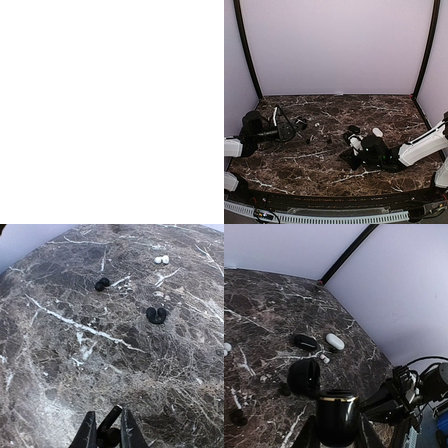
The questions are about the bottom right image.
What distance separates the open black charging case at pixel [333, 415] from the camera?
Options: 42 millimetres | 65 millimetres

65 millimetres

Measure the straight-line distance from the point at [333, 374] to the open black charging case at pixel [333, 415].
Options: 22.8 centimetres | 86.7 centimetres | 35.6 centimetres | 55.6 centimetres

35.6 centimetres

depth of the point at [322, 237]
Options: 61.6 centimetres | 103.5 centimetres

61.6 centimetres

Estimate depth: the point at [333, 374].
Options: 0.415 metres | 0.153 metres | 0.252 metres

0.415 metres

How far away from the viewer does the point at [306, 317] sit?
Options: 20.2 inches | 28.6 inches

20.2 inches

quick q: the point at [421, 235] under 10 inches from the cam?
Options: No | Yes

No

